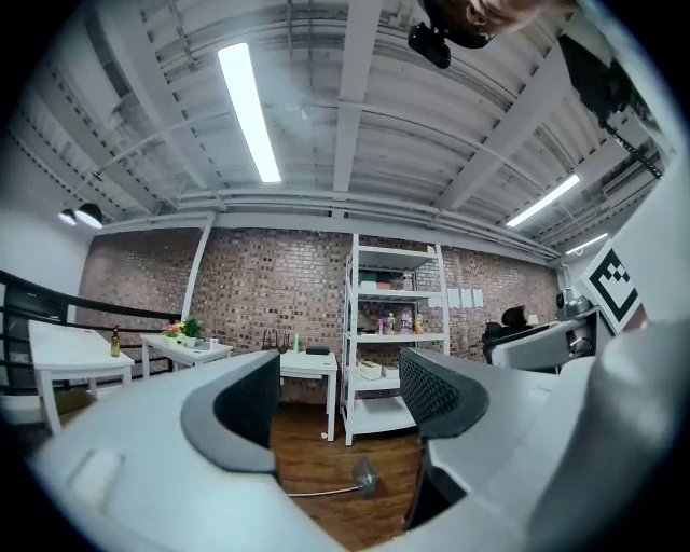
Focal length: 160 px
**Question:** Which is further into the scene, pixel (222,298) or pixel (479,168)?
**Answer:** pixel (222,298)

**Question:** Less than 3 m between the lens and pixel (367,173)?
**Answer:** yep

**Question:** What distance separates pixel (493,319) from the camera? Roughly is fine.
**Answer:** 2.2 m

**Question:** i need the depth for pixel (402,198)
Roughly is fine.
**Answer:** 2.3 m

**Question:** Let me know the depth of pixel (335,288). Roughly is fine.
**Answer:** 2.1 m

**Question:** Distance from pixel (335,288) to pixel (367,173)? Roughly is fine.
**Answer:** 1.6 m

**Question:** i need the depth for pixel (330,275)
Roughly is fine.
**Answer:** 2.1 m

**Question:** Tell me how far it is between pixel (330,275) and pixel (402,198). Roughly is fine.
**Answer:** 1.6 m

